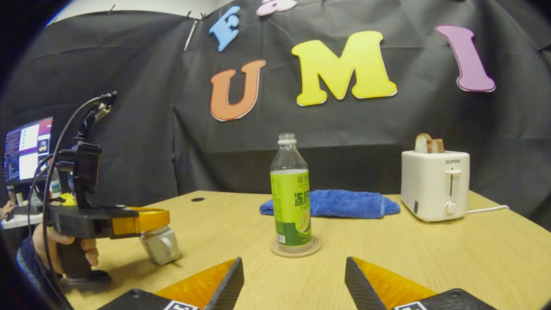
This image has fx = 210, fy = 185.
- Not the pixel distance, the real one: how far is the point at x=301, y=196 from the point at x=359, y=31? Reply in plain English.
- They're about 28.6 inches apart.
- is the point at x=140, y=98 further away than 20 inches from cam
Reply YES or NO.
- YES
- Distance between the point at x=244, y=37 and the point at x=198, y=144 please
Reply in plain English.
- Estimated: 26.6 inches.
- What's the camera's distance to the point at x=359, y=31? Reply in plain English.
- 23.5 inches from the camera.
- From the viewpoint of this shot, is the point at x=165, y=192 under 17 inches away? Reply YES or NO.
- NO
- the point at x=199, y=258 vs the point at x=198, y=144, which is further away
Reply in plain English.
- The point at x=198, y=144 is more distant.
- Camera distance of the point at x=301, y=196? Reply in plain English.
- I'd say 11.9 inches.
